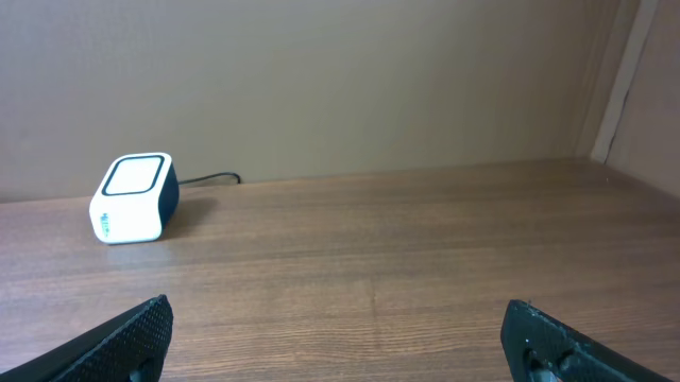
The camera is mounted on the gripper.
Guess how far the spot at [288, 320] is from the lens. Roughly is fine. Around 33cm.
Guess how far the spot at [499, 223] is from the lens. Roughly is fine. Around 47cm.
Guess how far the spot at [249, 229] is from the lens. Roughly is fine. Around 48cm.
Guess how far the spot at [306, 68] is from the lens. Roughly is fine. Around 56cm.
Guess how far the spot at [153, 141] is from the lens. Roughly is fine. Around 59cm.
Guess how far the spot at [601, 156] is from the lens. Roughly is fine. Around 66cm.
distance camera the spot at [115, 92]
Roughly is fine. Around 54cm.
